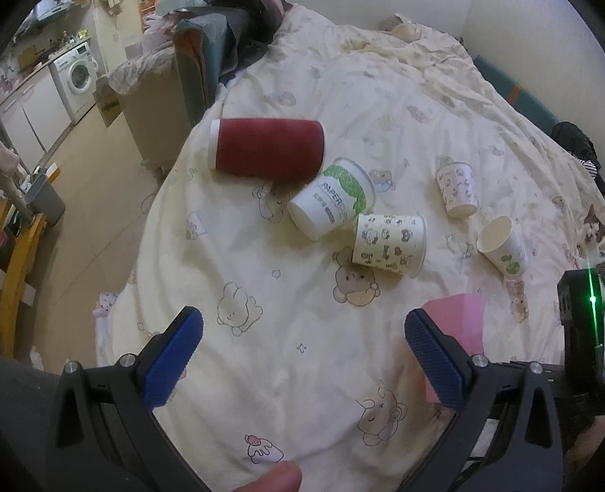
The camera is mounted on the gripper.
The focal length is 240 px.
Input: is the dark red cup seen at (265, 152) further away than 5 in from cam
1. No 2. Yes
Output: 2.
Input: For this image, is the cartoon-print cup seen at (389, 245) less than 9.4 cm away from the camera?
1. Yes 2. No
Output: 2.
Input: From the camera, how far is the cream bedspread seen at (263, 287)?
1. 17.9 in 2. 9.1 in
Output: 2.
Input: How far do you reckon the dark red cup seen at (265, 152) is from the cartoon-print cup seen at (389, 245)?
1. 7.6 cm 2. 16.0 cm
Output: 2.
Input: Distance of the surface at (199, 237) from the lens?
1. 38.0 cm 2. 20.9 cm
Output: 2.
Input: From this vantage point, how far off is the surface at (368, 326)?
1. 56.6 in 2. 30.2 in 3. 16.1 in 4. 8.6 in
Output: 4.
